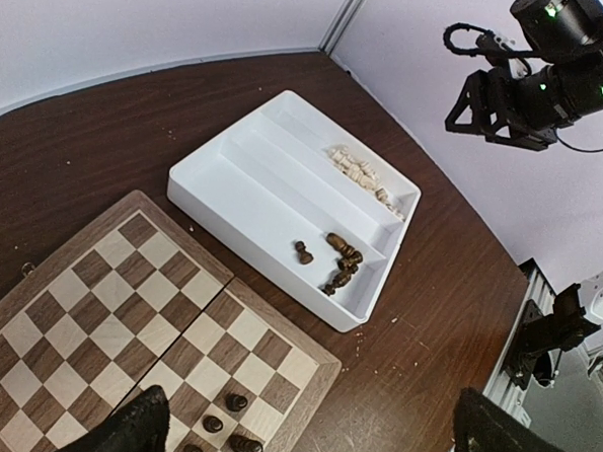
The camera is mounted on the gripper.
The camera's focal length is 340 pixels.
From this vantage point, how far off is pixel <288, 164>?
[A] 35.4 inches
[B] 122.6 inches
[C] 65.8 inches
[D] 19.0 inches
[D] 19.0 inches
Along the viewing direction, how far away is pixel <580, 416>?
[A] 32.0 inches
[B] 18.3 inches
[B] 18.3 inches
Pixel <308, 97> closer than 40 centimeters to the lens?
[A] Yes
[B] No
[B] No
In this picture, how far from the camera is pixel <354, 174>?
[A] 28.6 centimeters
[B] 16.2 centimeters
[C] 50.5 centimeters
[C] 50.5 centimeters
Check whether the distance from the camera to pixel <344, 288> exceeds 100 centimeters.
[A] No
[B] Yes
[A] No
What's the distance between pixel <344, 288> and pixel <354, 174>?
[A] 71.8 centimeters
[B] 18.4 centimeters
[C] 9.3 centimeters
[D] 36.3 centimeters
[B] 18.4 centimeters
